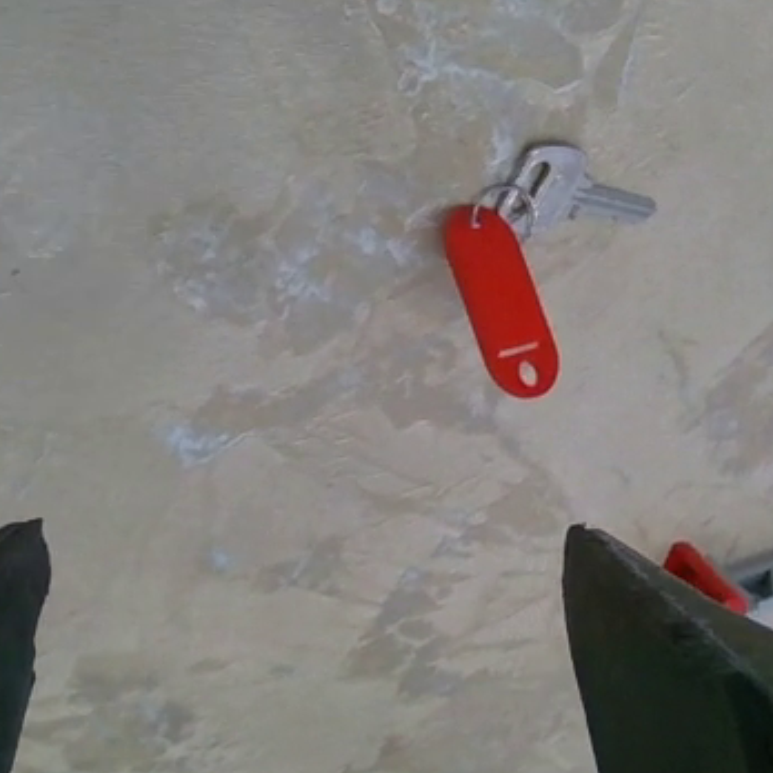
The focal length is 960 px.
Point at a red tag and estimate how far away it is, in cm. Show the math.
Position in the image: (480, 241)
Edge pixels: (468, 206), (535, 397)
Size in the image = √((535 − 468)² + (397 − 206)²) = 202 px
True size ≈ 5.0 cm
Depth = focal length × true size / size in the image = 960 × 5.0 / 202 = 23.8 cm
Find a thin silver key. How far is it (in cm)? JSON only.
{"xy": [551, 169], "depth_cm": 23.9}
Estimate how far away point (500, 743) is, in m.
0.44
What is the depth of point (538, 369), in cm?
22.5
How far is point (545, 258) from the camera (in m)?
0.26
